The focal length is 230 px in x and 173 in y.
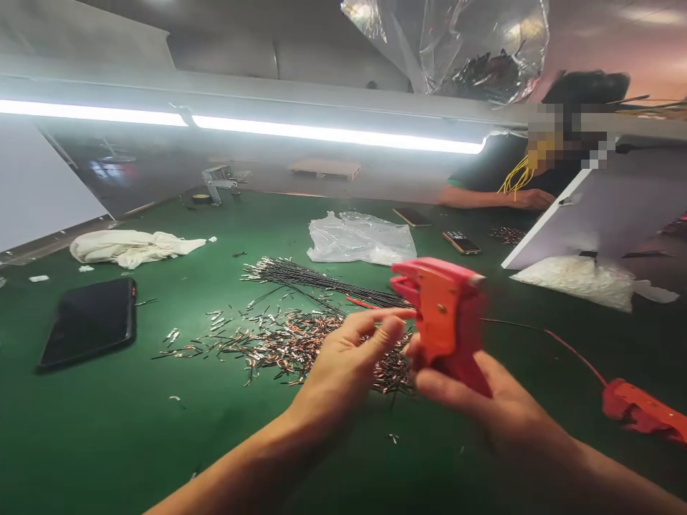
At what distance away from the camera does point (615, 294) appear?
363 mm

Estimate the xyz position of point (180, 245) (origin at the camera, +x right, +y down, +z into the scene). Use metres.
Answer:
(-0.345, -0.034, 0.525)

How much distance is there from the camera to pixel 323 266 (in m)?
0.49

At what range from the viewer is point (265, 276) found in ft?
1.47

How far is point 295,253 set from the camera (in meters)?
0.53

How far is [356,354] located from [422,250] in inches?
17.64

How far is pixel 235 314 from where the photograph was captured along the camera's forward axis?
37.2 centimetres

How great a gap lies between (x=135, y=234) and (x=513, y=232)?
3.128 ft

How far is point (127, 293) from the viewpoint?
0.39 m

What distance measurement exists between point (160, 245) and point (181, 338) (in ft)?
0.93

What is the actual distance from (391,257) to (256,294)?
0.909ft

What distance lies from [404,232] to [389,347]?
0.50 metres

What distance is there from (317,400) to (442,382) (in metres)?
0.08

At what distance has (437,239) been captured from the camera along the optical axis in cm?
61.9

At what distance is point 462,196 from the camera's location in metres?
0.76

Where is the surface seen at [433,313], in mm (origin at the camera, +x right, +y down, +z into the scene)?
(57, 47, 138)

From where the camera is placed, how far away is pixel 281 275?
0.45 m

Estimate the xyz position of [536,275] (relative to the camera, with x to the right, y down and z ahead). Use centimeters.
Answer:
(39.6, 4.8, 42.4)
